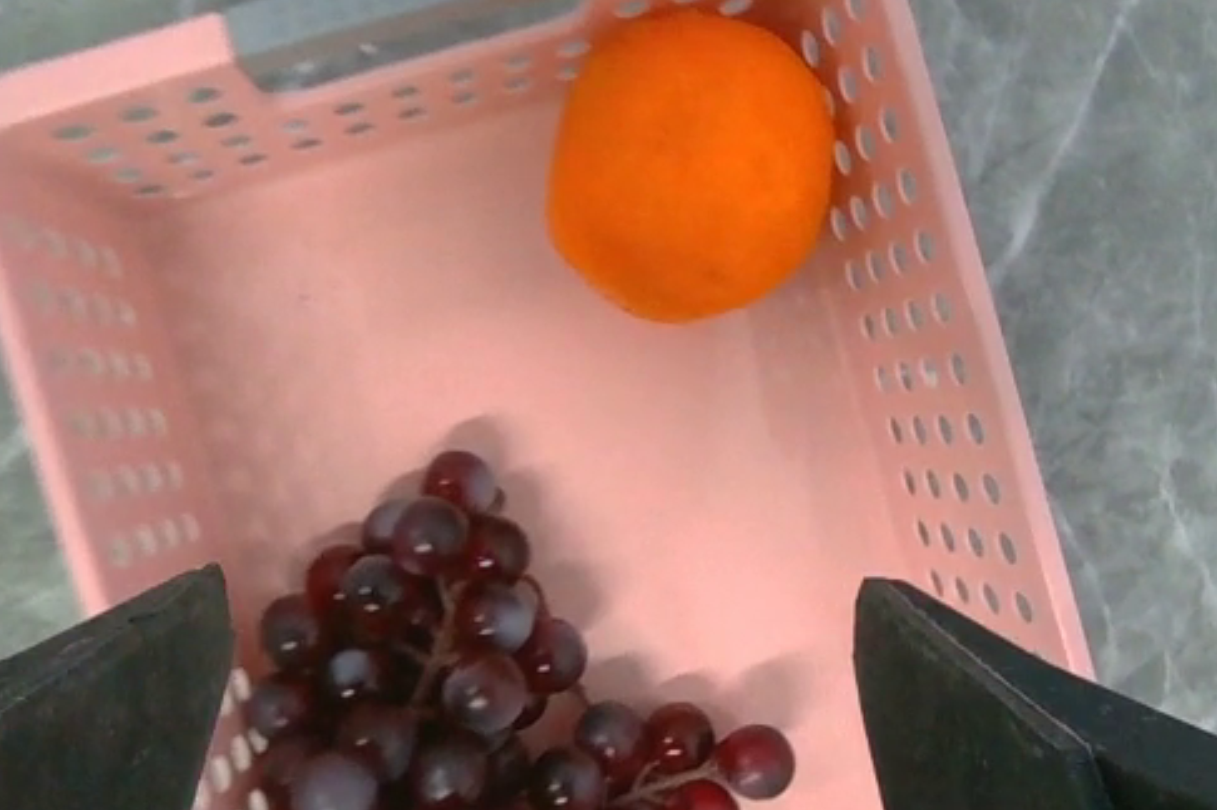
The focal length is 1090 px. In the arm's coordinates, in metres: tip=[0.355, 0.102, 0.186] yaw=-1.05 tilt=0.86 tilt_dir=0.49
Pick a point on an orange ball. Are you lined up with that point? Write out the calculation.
Orange ball: pixel (693, 131)
Spot straight below the gripper: (549, 524)
Gap right in the image ≈ 0.032 m
Gap up in the image ≈ 0.092 m
Image right, in the arm's axes = (cos(yaw), sin(yaw)) = (cos(-1.05), sin(-1.05)) = (0.498, -0.867)
Image up, in the arm's axes = (-sin(yaw), cos(yaw)) = (0.867, 0.498)
Move = gap right * image right + gap up * image up = 0.032 * (0.498, -0.867) + 0.092 * (0.867, 0.498) = (0.096, 0.018) m
Goal = tip + move = (0.355, 0.102) + (0.096, 0.018) = (0.451, 0.120) m
Distance to move = sqrt(0.096^2 + 0.018^2) = 0.098 m
Lined up (within 0.02 m)? 0.098 >= 0.02, so no
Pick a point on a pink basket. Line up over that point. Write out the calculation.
Pink basket: pixel (287, 304)
Spot straight below the gripper: (549, 524)
Gap right in the image ≈ -0.075 m
Gap up in the image ≈ 0.064 m
Image right, in the arm's axes = (cos(yaw), sin(yaw)) = (cos(-1.05), sin(-1.05)) = (0.498, -0.867)
Image up, in the arm's axes = (-sin(yaw), cos(yaw)) = (0.867, 0.498)
Move = gap right * image right + gap up * image up = -0.075 * (0.498, -0.867) + 0.064 * (0.867, 0.498) = (0.018, 0.097) m
Goal = tip + move = (0.355, 0.102) + (0.018, 0.097) = (0.373, 0.199) m
Distance to move = sqrt(0.018^2 + 0.097^2) = 0.099 m
Lined up before moving (within 0.02 m)? 0.099 >= 0.02, so no
